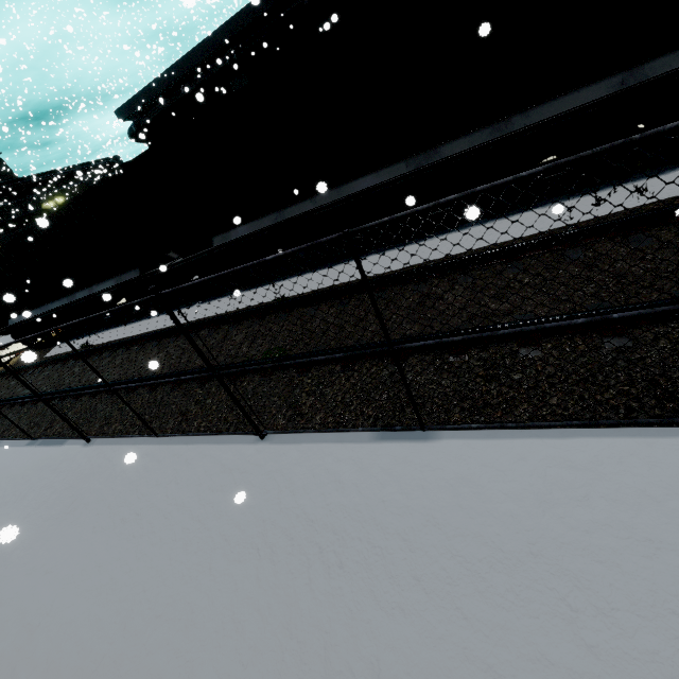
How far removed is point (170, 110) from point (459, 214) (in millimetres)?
25499

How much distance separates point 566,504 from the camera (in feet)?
7.84

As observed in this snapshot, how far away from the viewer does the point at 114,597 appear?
12.0 ft

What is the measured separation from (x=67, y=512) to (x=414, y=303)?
6289mm

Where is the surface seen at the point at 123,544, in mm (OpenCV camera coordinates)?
(-2703, 2570, 4250)

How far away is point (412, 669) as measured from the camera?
2201 millimetres

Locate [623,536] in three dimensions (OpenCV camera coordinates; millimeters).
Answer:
(1773, 1230, 2121)

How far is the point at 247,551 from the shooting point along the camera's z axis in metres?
3.49

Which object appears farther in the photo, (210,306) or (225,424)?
(210,306)

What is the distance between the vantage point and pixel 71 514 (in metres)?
5.21

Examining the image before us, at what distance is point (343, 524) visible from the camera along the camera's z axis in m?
3.01

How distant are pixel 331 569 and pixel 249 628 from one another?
2.85 feet

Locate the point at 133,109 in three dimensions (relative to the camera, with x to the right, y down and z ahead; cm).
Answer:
(-1539, -1713, 2531)

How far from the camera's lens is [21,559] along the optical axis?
475cm

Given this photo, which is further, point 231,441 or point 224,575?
point 231,441

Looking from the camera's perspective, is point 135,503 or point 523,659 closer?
point 523,659

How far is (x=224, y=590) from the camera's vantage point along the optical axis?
324 centimetres

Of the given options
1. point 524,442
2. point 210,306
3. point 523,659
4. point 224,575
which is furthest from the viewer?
point 210,306

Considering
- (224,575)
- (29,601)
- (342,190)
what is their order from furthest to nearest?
(342,190), (29,601), (224,575)

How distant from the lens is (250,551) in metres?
3.48

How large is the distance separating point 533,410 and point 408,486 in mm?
1319

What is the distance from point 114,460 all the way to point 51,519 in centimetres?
112

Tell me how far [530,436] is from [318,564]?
2144mm
